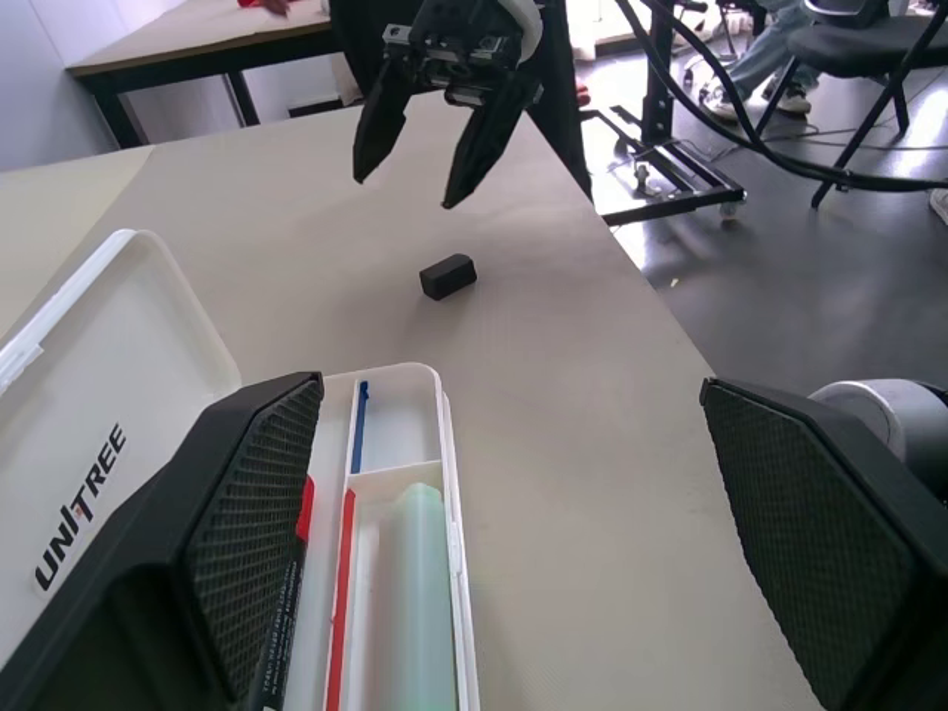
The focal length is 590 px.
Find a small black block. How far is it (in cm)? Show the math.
Pixel: (452, 273)
Opposite edges: (422, 289), (473, 264)
Span in pixels = sqrt((473 - 422)^2 + (289 - 264)^2) = 57 px
Actual span ≈ 3.3 cm
Depth = focal length * actual span / span in pixels = 590 * 3.3 / 57 = 34.2 cm
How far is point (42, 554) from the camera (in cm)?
13.2
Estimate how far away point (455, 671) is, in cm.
16.6
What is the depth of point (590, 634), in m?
0.17
